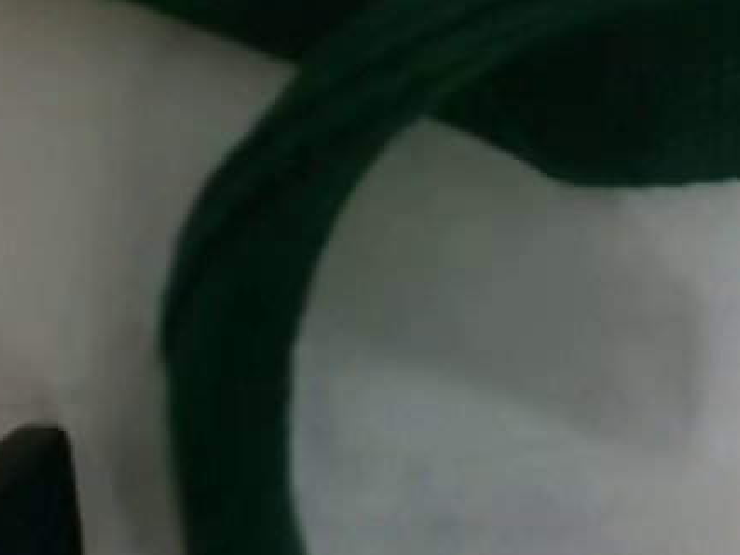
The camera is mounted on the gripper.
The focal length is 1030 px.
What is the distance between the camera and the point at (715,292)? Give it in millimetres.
148mm.

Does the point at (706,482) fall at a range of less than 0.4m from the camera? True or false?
True.

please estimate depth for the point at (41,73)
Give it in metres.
0.131m.

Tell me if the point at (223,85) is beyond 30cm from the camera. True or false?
False.

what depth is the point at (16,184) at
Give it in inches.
5.3in.

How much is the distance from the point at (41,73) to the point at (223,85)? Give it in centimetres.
2.3cm.

